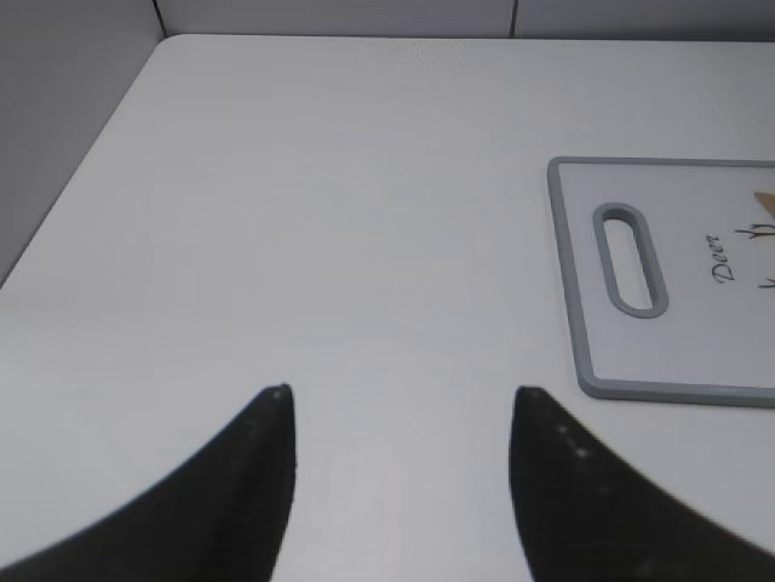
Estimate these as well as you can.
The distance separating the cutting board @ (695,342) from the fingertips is thirty-two centimetres.
